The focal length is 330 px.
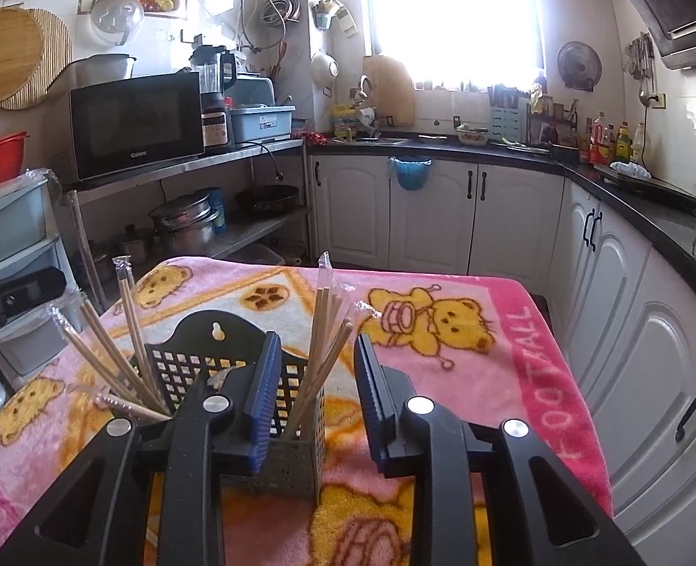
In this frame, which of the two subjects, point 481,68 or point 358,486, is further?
point 481,68

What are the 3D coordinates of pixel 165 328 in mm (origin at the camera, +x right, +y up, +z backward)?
(-301, -80, -475)

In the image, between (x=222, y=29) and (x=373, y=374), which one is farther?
(x=222, y=29)

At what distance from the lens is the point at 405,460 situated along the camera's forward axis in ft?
0.221

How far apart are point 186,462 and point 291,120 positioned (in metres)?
1.629

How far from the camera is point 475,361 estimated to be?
407 mm

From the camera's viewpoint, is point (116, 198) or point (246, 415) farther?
point (116, 198)

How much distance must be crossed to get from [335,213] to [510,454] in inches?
64.52

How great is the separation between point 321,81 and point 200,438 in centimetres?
200.7

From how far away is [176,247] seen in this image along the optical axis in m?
0.990

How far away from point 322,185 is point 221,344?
57.54 inches

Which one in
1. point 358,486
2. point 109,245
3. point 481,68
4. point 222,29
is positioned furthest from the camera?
point 481,68

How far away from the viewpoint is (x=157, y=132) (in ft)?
2.312

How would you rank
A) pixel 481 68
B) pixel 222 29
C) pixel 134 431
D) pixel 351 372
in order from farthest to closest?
1. pixel 481 68
2. pixel 222 29
3. pixel 351 372
4. pixel 134 431

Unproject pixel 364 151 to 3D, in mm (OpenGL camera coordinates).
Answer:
(86, 613, -1429)

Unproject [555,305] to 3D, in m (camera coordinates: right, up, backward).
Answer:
(0.885, -0.109, -1.169)

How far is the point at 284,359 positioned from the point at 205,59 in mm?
1190

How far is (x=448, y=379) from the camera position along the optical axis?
0.383 metres

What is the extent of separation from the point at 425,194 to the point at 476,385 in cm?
118.5

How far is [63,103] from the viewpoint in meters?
0.500

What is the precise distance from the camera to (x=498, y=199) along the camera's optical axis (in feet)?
4.219

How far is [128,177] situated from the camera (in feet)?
2.287

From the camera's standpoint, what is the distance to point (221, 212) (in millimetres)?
1187
